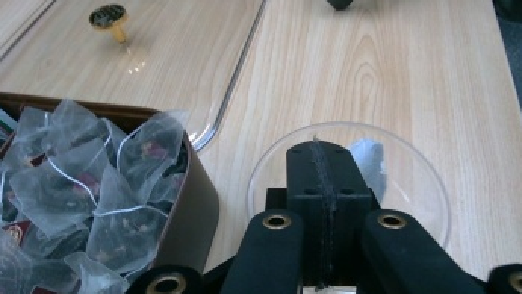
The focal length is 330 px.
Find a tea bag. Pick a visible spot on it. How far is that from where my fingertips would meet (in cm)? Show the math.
Where the fingertips would meet: at (323, 197), depth: about 11.2 cm
Tea bag: at (56, 188), depth: about 16.1 cm
Ahead = object depth - fingertip depth = 16.1 - 11.2 = 4.9 cm
Right of the fingertips: about -12.7 cm
Down from the fingertips: about -0.2 cm
Distance = sqrt(ahead^2 + right^2 + down^2) = sqrt(4.9^2 + (-12.7)^2 + (-0.2)^2) = 13.6 cm
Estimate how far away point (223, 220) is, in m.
0.218
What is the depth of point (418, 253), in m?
0.067
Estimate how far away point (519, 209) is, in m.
0.208
